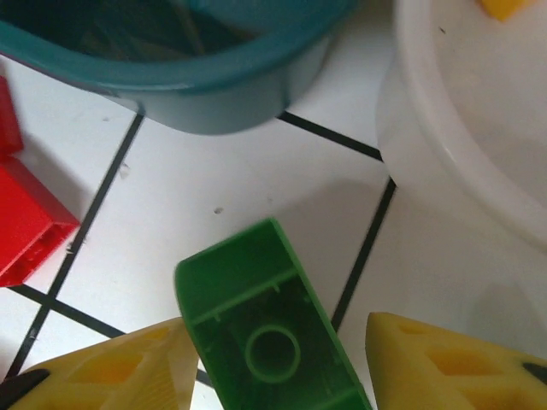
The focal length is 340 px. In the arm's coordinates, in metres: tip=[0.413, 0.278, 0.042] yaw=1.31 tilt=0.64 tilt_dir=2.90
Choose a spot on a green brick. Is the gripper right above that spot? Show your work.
Green brick: at (265, 333)
Where the gripper would land: (280, 333)
Offset right in the picture ≈ -0.004 m
Offset up in the picture ≈ 0.002 m
Picture right, in the arm's axes = (cos(yaw), sin(yaw)) = (cos(1.31), sin(1.31)) = (0.258, 0.966)
Picture up, in the arm's axes = (-sin(yaw), cos(yaw)) = (-0.966, 0.258)
Move = offset right × picture right + offset up × picture up = -0.004 × (0.258, 0.966) + 0.002 × (-0.966, 0.258) = (-0.003, -0.003) m
New position = tip + move = (0.413, 0.278) + (-0.003, -0.003) = (0.410, 0.275) m
Length of the move = √((-0.003)² + (-0.003)²) = 0.004 m
Lined up (within 0.02 m)? 0.004 < 0.02, so yes
